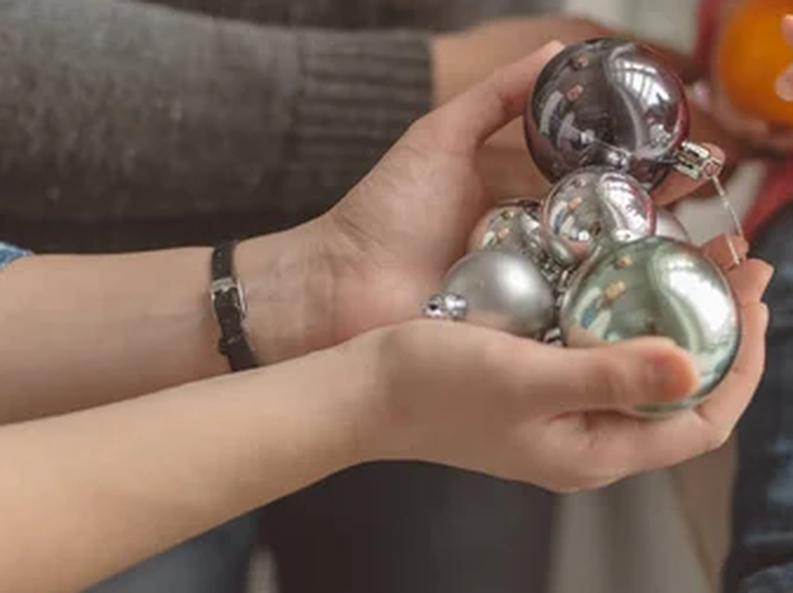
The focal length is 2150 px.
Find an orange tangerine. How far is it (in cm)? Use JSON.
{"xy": [772, 57], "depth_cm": 93.7}
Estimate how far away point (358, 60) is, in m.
0.95
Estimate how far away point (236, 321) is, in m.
0.88
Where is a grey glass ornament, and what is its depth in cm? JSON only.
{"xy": [612, 114], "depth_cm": 79.8}
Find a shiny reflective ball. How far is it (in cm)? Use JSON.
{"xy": [657, 307], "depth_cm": 73.2}
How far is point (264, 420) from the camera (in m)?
0.76
